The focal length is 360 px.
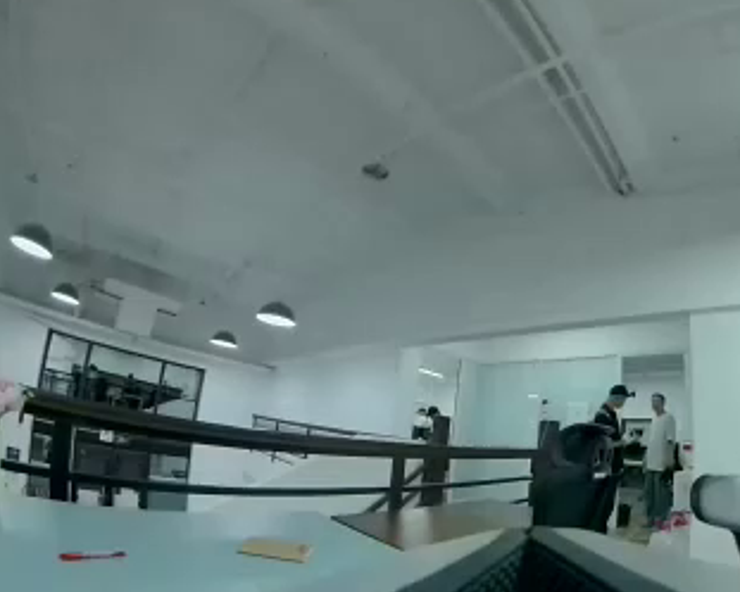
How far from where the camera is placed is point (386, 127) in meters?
3.344

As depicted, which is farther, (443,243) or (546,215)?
(443,243)

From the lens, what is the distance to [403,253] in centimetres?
507.1

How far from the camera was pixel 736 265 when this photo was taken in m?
1.770

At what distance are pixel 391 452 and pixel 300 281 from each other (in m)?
5.100

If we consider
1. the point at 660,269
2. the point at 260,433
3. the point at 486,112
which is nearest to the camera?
the point at 260,433

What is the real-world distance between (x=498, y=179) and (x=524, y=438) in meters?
3.620

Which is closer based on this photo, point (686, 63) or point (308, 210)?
point (686, 63)

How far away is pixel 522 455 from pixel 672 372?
3.222m

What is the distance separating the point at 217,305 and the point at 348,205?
420.7 centimetres

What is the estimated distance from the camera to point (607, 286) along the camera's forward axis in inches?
104.44

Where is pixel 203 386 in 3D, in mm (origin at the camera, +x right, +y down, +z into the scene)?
(-3337, 1642, 7273)

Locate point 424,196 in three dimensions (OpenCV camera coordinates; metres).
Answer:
(0.571, -1.138, 4.107)

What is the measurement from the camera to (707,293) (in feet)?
6.236

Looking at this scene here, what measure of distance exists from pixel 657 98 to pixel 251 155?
386.8cm

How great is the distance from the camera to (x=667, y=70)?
169.4cm

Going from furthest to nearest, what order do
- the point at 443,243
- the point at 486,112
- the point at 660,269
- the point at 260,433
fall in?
1. the point at 443,243
2. the point at 486,112
3. the point at 660,269
4. the point at 260,433

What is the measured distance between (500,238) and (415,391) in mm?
2417

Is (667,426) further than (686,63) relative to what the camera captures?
Yes

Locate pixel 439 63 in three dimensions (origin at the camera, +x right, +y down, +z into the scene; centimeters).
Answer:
(40.0, -182.8, 264.1)

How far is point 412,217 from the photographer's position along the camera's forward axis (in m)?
4.535

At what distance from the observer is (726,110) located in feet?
5.412

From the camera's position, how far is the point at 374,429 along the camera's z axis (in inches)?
192.22
